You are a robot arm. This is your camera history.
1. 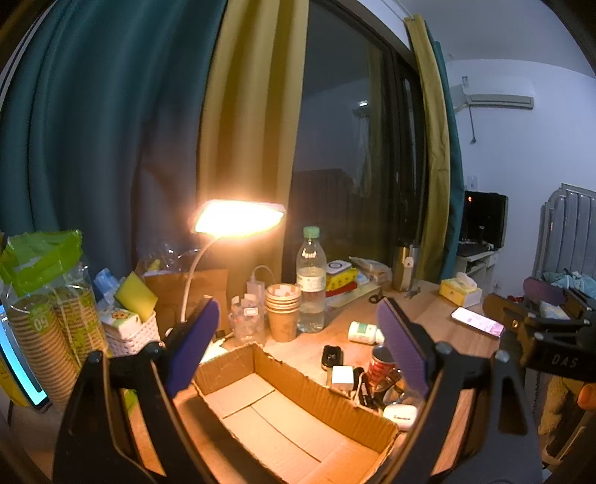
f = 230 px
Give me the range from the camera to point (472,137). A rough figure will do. 150 cm
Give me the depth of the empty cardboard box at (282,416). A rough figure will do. 26 cm
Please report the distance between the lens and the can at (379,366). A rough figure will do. 30 cm
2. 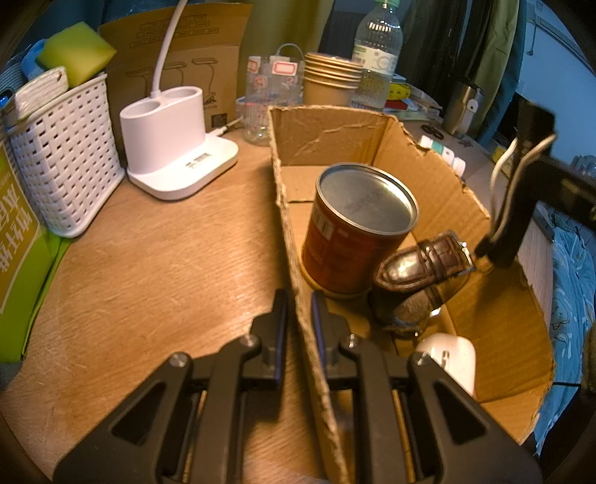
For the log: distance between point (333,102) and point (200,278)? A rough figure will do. 23 cm
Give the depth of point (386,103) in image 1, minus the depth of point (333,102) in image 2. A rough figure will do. 91 cm
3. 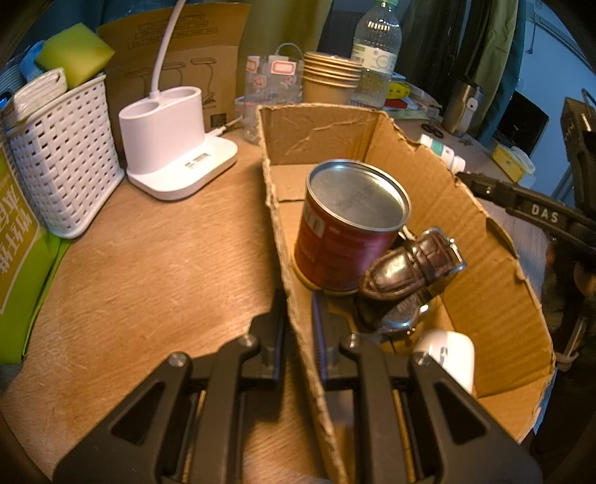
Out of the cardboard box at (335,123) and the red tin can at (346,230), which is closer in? The red tin can
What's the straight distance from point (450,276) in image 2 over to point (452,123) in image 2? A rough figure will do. 56 cm
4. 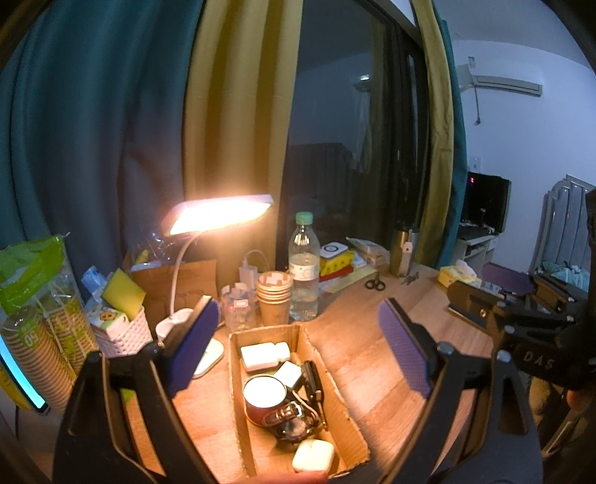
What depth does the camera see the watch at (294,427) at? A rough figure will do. 23 cm
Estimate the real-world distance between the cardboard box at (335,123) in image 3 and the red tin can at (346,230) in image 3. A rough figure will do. 15 cm
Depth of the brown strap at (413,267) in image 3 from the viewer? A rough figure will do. 9 cm
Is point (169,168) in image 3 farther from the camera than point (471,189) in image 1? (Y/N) N
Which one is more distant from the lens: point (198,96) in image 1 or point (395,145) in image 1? Point (395,145) in image 1
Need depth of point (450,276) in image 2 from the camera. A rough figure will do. 8 cm
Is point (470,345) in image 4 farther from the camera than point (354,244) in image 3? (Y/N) Y
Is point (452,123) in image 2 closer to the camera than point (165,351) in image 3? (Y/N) N
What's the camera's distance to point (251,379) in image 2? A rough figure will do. 7 cm
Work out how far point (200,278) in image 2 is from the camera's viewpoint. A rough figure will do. 14 cm
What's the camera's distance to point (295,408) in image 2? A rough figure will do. 10 cm
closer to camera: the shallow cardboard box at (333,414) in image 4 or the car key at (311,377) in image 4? The shallow cardboard box
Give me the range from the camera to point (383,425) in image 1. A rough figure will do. 18 cm
